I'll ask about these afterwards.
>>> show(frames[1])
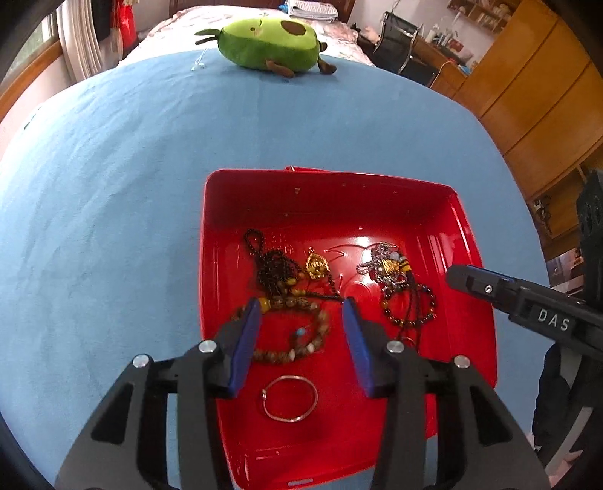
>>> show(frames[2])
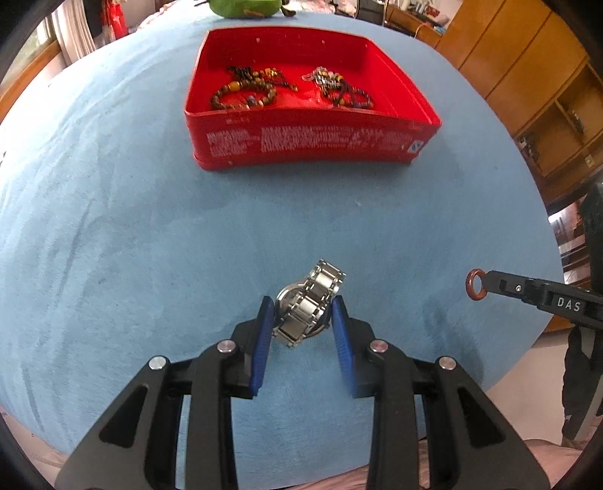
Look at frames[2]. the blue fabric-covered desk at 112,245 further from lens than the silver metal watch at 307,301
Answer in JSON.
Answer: {"estimate": true}
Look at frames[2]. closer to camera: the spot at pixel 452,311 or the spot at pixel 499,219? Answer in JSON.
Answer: {"estimate": "spot at pixel 452,311"}
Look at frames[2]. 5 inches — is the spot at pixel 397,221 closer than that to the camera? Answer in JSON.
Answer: {"estimate": false}
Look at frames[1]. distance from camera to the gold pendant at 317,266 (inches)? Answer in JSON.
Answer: {"estimate_in": 8.2}
